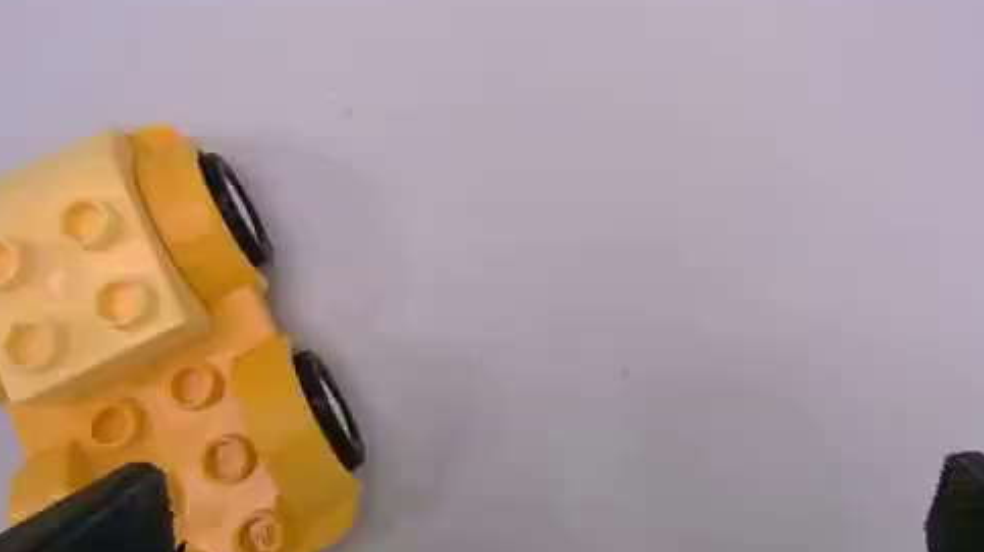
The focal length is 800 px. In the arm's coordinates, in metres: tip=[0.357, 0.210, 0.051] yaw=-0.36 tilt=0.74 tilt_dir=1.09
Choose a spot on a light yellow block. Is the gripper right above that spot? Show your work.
Light yellow block: at (74, 292)
Where the gripper would land: (512, 474)
Offset right in the image ~ -0.081 m
Offset up in the image ~ 0.034 m
Image right, in the arm's axes = (cos(yaw), sin(yaw)) = (cos(-0.36), sin(-0.36)) = (0.936, -0.352)
Image up, in the arm's axes = (-sin(yaw), cos(yaw)) = (0.352, 0.936)
Move = offset right * image right + offset up * image up = -0.081 * (0.936, -0.352) + 0.034 * (0.352, 0.936) = (-0.064, 0.060) m
Target = tip + move = (0.357, 0.210) + (-0.064, 0.060) = (0.293, 0.270) m
Distance to move = sqrt((-0.064)**2 + 0.060**2) = 0.088 m
Lined up (within 0.02 m)? 0.088 >= 0.02, so no
